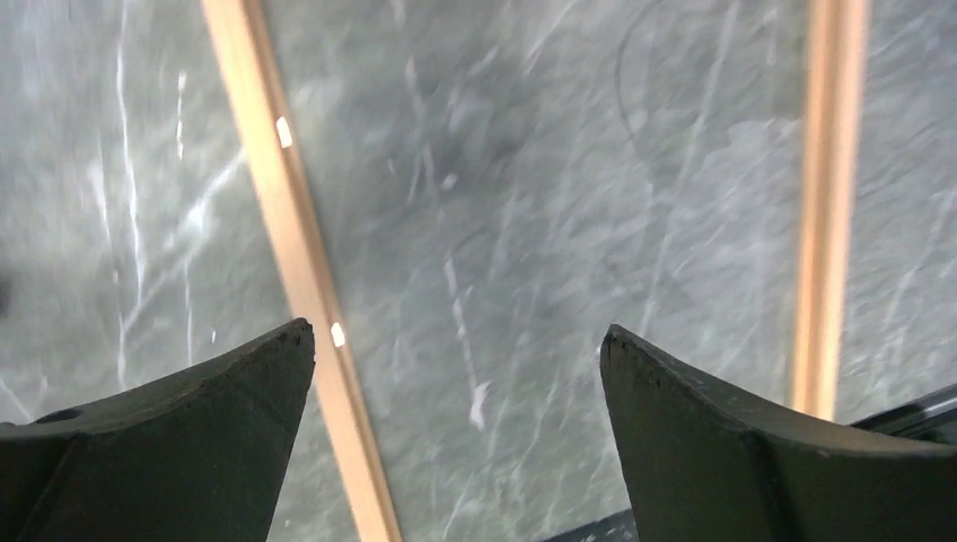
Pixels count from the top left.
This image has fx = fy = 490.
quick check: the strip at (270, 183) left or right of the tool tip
left
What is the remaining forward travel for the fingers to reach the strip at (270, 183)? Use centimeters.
8.7
